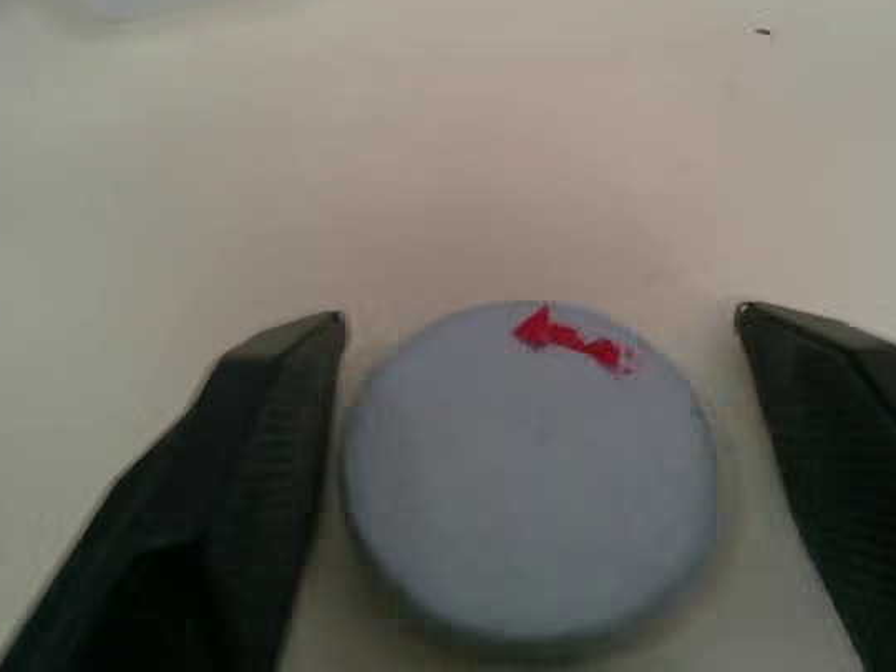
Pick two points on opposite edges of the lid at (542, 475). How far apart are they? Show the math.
Real size ~ 4.6 cm
Opposite edges: (344, 475), (715, 475)
Size in the image = 715 - 344 = 371 px
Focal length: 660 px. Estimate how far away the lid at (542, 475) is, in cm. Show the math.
Depth = focal length * real size / size in the image = 660 * 4.6 / 371 = 8.2 cm
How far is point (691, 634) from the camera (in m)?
0.082
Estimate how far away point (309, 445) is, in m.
0.082
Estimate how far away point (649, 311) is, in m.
0.113
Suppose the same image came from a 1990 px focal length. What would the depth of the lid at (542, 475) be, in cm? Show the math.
Depth = focal length * real size / size in the image = 1990 * 4.6 / 371 = 24.7 cm
